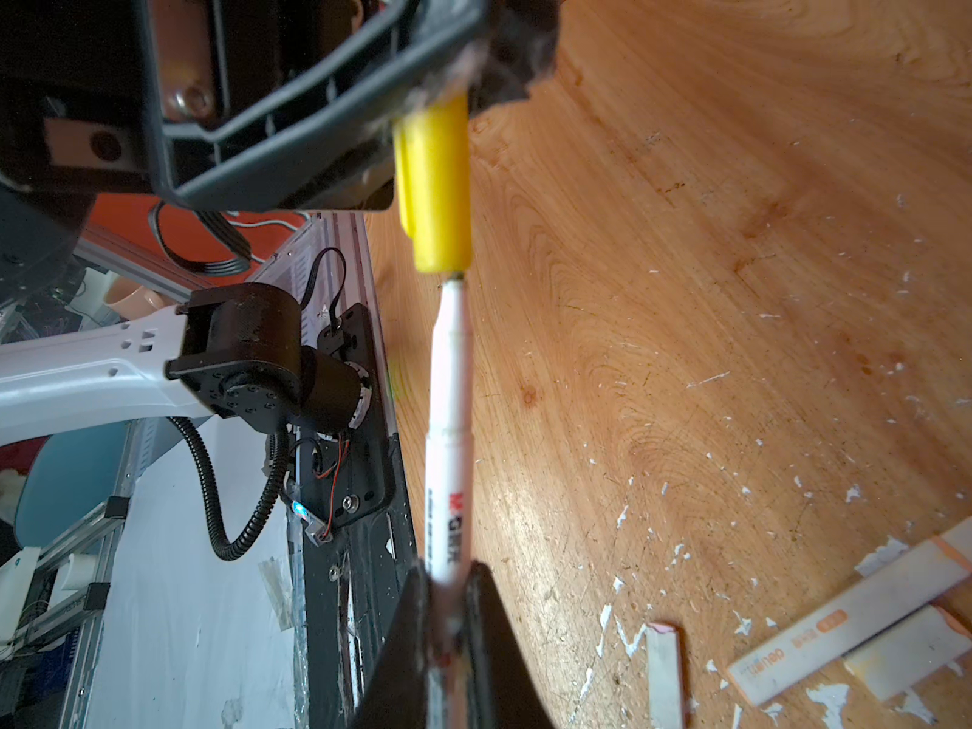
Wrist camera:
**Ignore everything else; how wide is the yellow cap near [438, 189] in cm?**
1.3 cm

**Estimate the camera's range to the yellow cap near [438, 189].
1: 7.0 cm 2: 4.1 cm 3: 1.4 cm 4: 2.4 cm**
1

